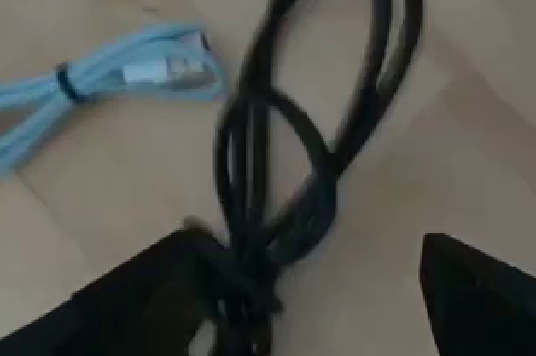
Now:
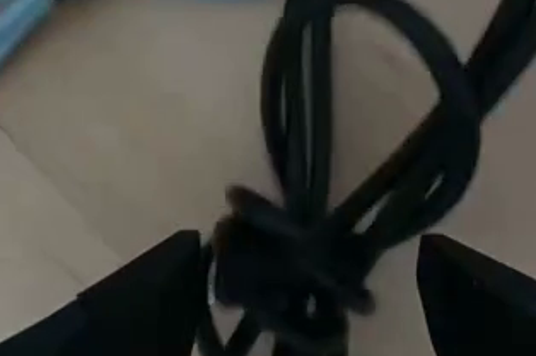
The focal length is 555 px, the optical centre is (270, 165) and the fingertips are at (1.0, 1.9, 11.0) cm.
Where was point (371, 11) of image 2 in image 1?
[280, 111]
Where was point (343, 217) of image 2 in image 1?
[261, 245]
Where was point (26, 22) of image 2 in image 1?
[54, 117]
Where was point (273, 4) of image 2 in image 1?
[225, 104]
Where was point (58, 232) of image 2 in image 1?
[70, 271]
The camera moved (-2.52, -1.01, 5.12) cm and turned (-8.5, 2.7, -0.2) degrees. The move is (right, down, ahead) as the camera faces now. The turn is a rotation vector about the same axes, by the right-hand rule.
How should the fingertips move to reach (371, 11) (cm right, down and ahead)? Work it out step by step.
Same point in image 1: (280, 111)
Lens distortion: small
Without the rotation = (280, 111) rotated by (8.5, -2.7, 0.2) degrees = (254, 26)
Shift in x = 254 - 371 = -117 px
Pixels from centre = 254 - 270 = -16 px
Depth = (focal length * move right - pixels from centre * move ahead) / shift = (555 * (-2.52) - (-16) * 5.12) / (-117) = (-1398.6 - (-81.92)) / (-117) = -1316.68 / (-117) = 11.3 cm
Right of the camera = (x - centre x) * depth / focal length = (371 - 270) * 11.3 / 555 = 2.1 cm
Down from the camera = (y - centre y) * depth / focal length = (11 - 165) * 11.3 / 555 = -3.1 cm
From the fingertips = (right, down, depth) - fingertips = (2.1, -3.1, 11.3) - (1.0, 1.9, 11.0) = (1.1, -5.0, 0.3) cm
Between the fingers? no
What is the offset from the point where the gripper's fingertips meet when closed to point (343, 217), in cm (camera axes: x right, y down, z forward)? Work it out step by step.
Same point in image 1: (261, 245)
Lens distortion: small
Without the rotation = (261, 245) rotated by (8.5, -2.7, 0.2) degrees = (235, 162)
Shift in x = 235 - 343 = -108 px
Pixels from centre = 235 - 270 = -35 px
Depth = (focal length * move right - pixels from centre * move ahead) / shift = (555 * (-2.52) - (-35) * 5.12) / (-108) = (-1398.6 - (-179.2)) / (-108) = -1219.4 / (-108) = 11.3 cm
Right of the camera = (x - centre x) * depth / focal length = (343 - 270) * 11.3 / 555 = 1.5 cm
Down from the camera = (y - centre y) * depth / focal length = (217 - 165) * 11.3 / 555 = 1.1 cm
From the fingertips = (right, down, depth) - fingertips = (1.5, 1.1, 11.3) - (1.0, 1.9, 11.0) = (0.5, -0.8, 0.3) cm
Between the fingers? maybe
